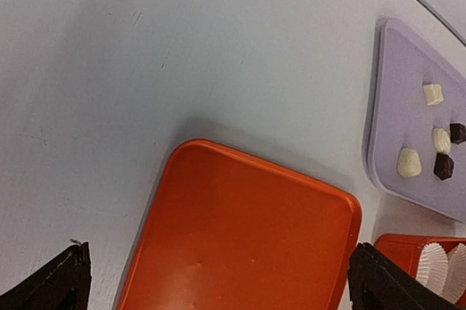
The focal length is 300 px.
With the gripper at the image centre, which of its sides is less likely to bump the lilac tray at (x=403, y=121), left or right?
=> Left
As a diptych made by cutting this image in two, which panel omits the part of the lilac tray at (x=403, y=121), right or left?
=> Left
